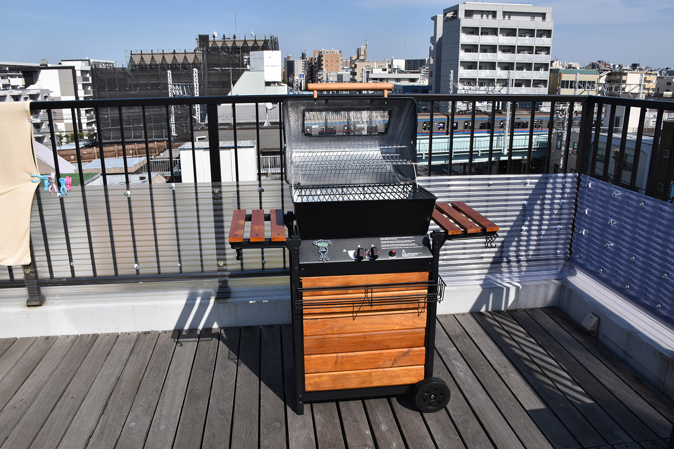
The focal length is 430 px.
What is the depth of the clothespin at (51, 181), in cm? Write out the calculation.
Edge pixels: (51, 172), (56, 194)
True size ≈ 12.7 cm
Size in pixels = sqrt((56 - 51)^2 + (194 - 172)^2) = 23 px
Depth = focal length * true size / size in pixels = 430 * 12.7 / 23 = 237.4 cm
